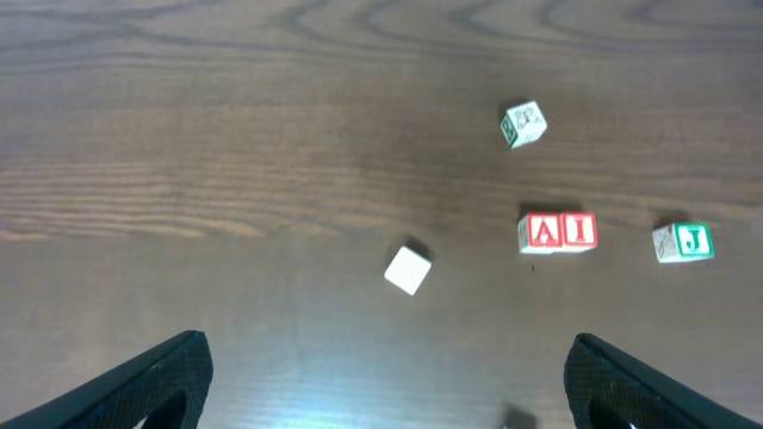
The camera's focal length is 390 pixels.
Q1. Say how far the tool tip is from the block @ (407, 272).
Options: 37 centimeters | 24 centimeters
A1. 24 centimeters

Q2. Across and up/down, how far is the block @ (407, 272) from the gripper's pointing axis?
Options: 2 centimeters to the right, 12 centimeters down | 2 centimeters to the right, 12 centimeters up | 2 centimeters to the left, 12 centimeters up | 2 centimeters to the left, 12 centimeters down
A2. 2 centimeters to the right, 12 centimeters down

